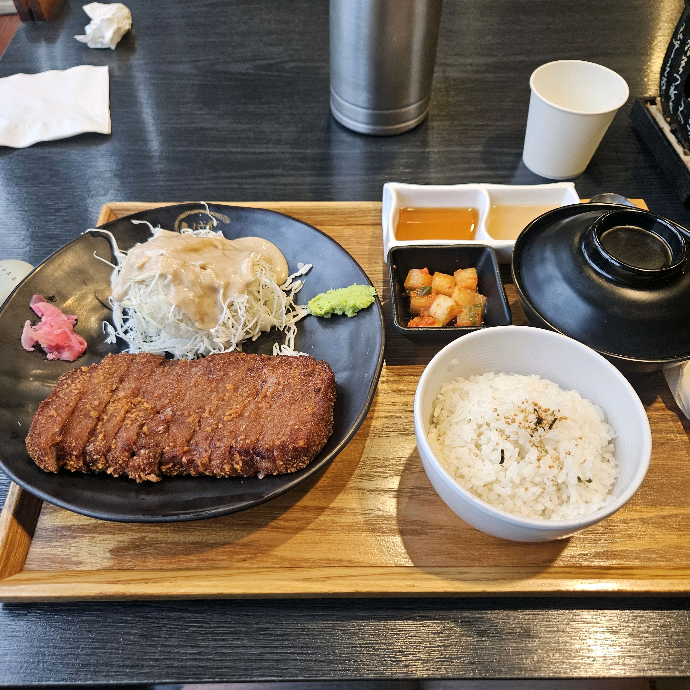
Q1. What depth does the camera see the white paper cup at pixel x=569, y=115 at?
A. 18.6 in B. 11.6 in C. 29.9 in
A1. A. 18.6 in

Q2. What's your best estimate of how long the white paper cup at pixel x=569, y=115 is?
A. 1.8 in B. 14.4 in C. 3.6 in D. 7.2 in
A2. C. 3.6 in

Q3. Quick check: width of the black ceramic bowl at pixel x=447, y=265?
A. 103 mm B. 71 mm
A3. B. 71 mm

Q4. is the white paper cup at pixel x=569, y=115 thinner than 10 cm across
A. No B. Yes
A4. B. Yes

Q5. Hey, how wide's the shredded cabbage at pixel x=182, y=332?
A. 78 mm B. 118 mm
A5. B. 118 mm

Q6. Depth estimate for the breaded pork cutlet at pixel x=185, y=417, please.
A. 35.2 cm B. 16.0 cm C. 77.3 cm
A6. A. 35.2 cm

